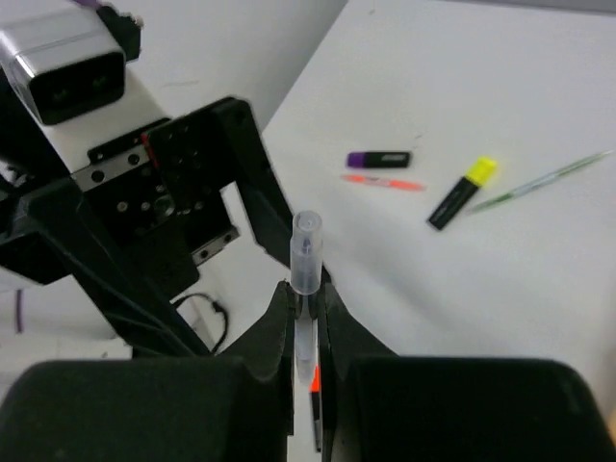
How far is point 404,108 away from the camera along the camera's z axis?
0.578 meters

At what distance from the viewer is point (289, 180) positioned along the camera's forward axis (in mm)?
694

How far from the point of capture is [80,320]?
838 mm

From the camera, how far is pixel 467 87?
0.522 m

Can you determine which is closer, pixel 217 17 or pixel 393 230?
pixel 393 230

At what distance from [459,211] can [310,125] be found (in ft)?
1.147

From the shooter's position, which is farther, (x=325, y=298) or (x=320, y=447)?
(x=320, y=447)

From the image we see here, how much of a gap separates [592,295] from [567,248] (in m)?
0.051

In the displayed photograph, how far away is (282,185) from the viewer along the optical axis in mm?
702

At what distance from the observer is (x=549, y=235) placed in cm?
40.0

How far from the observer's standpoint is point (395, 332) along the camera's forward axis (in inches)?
18.66

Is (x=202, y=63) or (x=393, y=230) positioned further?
(x=202, y=63)

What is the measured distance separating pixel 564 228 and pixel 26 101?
454mm

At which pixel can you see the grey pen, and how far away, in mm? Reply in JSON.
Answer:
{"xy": [306, 255], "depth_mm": 122}

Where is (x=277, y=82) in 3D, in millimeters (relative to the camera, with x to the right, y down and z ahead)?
(-83, -340, 836)

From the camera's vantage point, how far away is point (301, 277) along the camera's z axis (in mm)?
129

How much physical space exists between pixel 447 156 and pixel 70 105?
1.454ft

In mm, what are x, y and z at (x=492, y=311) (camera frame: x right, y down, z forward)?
(194, 83, 412)
